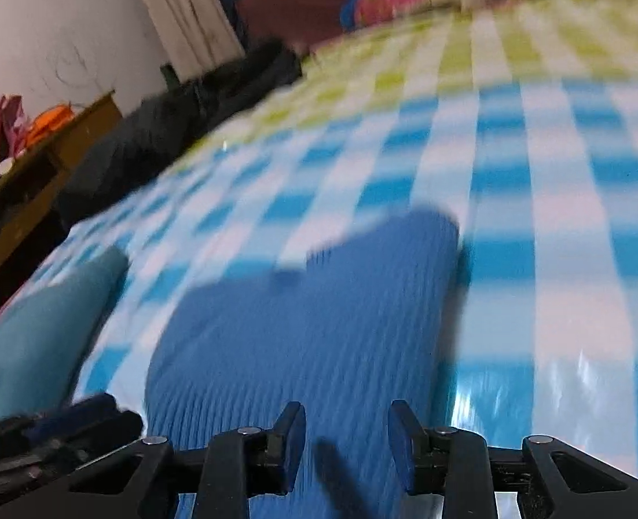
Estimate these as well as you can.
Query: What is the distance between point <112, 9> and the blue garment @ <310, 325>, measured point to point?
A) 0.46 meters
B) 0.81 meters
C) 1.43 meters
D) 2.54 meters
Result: D
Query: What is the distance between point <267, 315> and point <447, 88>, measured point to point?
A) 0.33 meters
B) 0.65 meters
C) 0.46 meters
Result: C
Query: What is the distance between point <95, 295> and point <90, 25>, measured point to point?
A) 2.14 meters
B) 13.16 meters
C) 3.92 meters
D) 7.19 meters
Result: A
